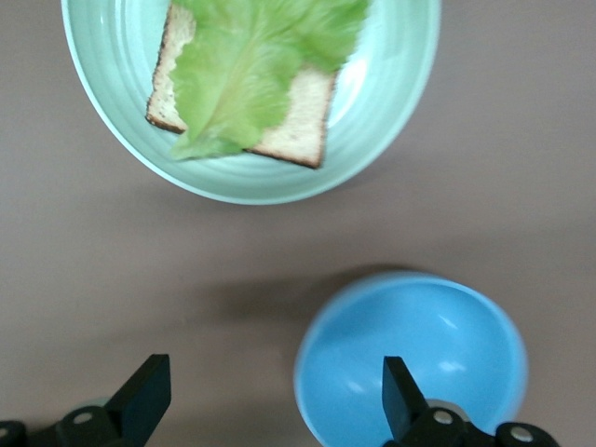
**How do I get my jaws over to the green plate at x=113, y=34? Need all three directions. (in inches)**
Left 3.9 in, then up 6.6 in, then forward 2.2 in.

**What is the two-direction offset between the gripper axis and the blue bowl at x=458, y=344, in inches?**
Right 4.7 in, then down 1.0 in.

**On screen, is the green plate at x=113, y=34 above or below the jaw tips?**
Above.

